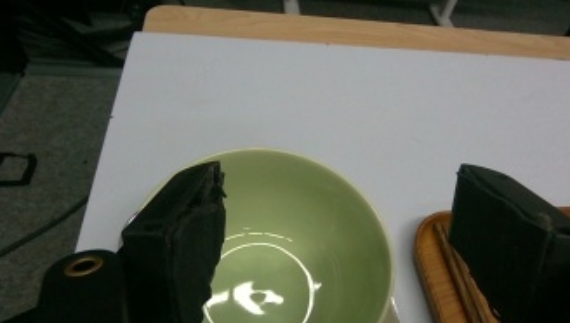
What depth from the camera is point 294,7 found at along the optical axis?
165.7cm

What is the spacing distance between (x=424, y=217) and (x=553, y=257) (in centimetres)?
19.8

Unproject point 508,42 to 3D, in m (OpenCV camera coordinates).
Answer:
(0.307, -0.164, 0.508)

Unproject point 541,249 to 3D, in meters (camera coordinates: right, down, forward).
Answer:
(0.048, 0.016, 0.067)

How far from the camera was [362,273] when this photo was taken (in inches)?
7.49

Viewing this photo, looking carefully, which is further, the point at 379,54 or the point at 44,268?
the point at 44,268

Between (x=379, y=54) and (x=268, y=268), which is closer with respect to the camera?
(x=268, y=268)

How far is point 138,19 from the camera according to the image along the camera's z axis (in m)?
1.42

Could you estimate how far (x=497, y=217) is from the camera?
80mm

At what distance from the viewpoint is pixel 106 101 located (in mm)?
1181

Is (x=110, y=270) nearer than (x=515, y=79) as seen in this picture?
Yes

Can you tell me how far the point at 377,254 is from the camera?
182mm

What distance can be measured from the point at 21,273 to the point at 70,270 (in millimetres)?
943

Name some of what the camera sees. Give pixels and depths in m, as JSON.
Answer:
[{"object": "pale green bowl", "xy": [301, 204], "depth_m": 0.222}]

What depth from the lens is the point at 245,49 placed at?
1.275ft

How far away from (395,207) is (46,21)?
1.23m

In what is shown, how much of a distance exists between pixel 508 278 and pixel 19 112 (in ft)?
4.34

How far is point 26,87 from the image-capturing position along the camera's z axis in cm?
118.2
